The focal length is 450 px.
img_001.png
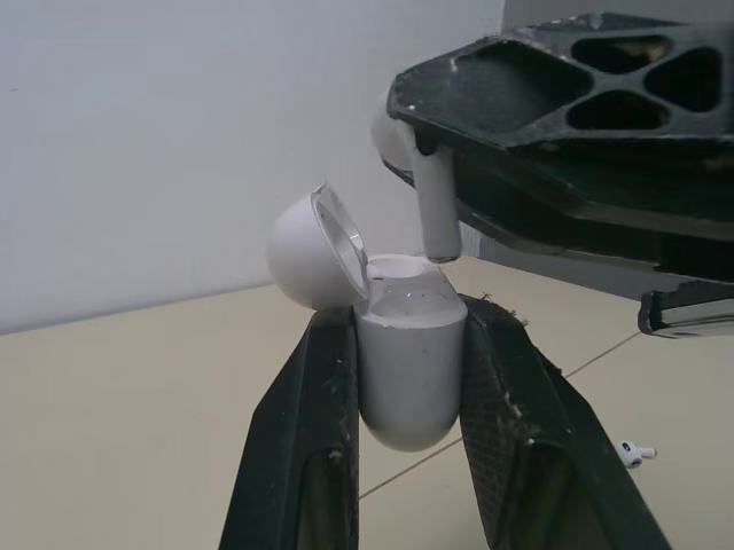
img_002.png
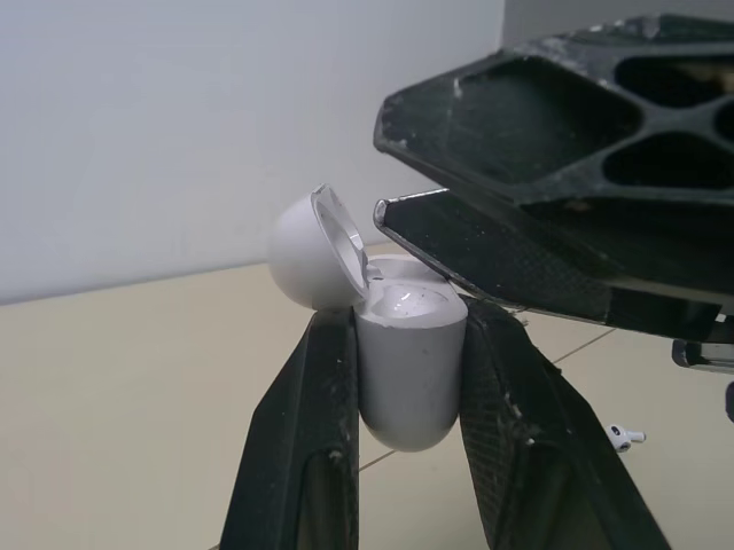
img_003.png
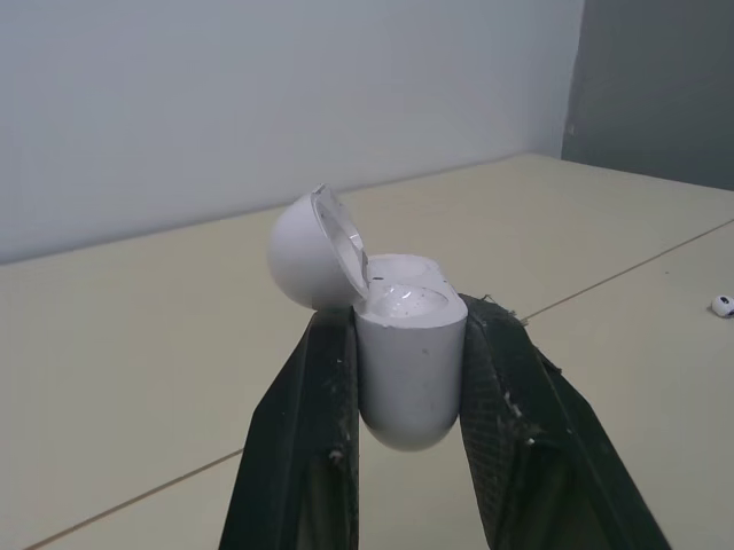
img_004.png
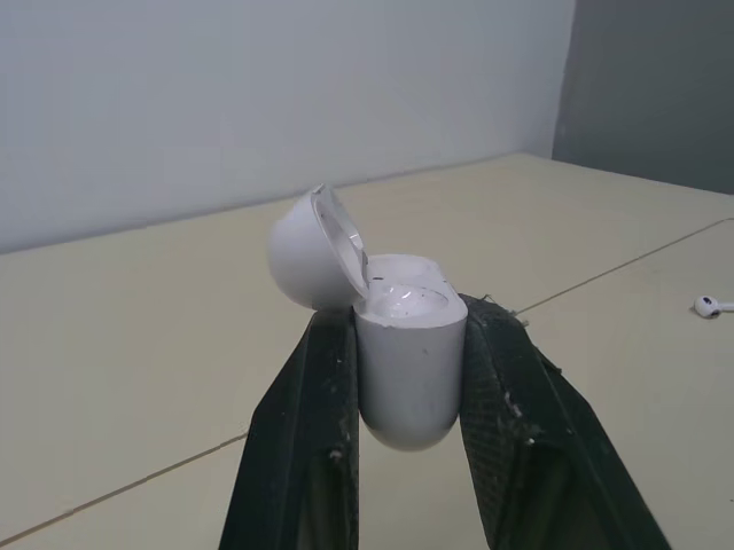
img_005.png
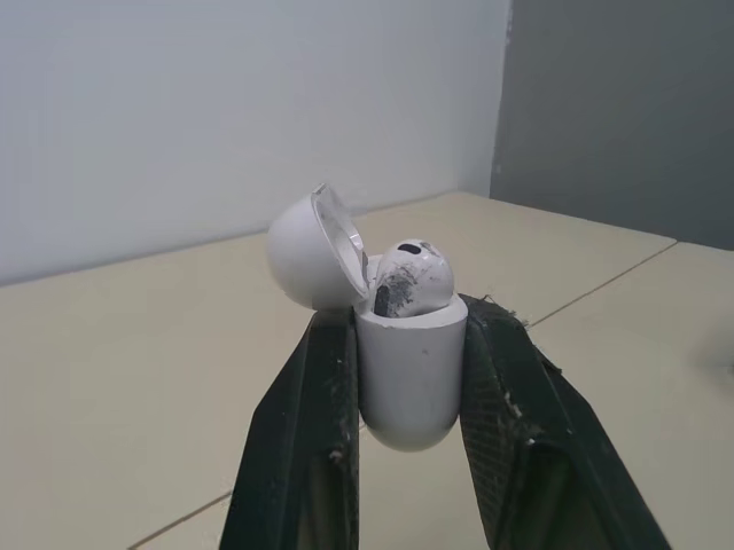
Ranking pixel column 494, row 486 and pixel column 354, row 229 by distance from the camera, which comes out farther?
Pixel column 354, row 229.

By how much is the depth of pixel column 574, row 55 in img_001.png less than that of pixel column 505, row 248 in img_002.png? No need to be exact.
3 cm.

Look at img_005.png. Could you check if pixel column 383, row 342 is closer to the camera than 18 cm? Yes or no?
Yes.

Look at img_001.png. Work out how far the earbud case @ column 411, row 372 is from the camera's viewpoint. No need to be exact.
8 cm.

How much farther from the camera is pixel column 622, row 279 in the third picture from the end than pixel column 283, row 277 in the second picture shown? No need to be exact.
30 cm.

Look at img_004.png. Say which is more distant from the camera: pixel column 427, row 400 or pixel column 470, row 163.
Pixel column 470, row 163.

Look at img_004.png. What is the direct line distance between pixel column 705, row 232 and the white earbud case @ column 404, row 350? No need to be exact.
55 cm.

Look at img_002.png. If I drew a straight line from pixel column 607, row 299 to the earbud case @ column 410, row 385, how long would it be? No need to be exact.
5 cm.

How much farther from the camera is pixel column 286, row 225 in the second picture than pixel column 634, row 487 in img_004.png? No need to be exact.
2 cm.

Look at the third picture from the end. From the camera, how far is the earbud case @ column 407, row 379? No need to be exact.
8 cm.

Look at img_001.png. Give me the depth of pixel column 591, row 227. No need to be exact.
7 cm.

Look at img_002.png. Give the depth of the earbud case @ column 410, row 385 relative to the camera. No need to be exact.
8 cm.

